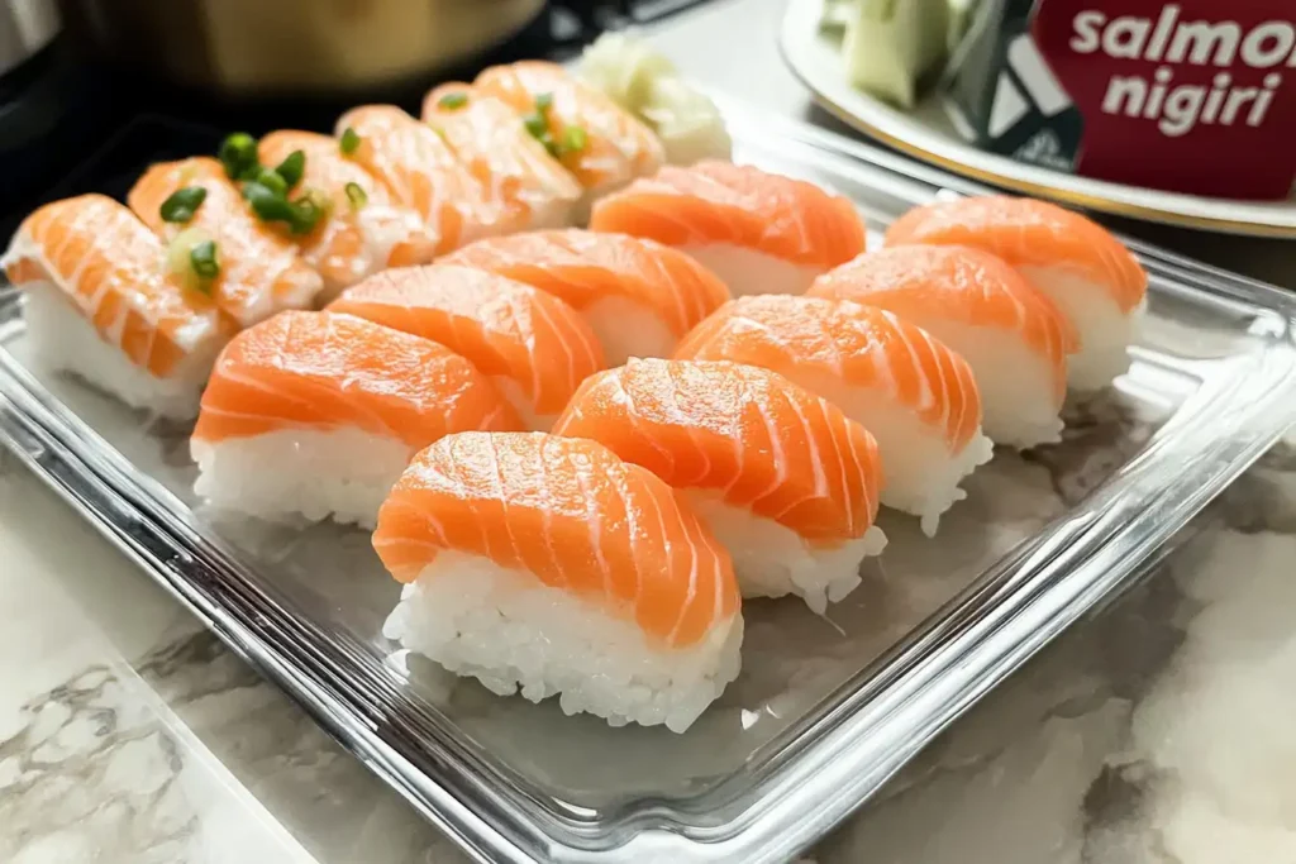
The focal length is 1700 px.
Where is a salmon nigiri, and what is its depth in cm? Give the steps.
Pixel: (560, 578)
Edges: (389, 497), (739, 660)
Apparent span = √((739 - 389)² + (660 - 497)²) = 386 px
True span ≈ 5.4 cm
Distance from the camera = focal length × true span / apparent span = 1700 × 5.4 / 386 = 23.8 cm
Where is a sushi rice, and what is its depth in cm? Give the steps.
Pixel: (558, 644)
Edges: (400, 600), (722, 691)
Apparent span = √((722 - 400)² + (691 - 600)²) = 335 px
True span ≈ 4.7 cm
Distance from the camera = focal length × true span / apparent span = 1700 × 4.7 / 335 = 23.9 cm
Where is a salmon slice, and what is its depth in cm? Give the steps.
Pixel: (562, 529)
Edges: (401, 480), (734, 581)
Apparent span = √((734 - 401)² + (581 - 480)²) = 348 px
True span ≈ 4.9 cm
Distance from the camera = focal length × true span / apparent span = 1700 × 4.9 / 348 = 23.9 cm
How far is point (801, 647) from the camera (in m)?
0.256
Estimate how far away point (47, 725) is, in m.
0.247
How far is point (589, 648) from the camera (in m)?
0.239
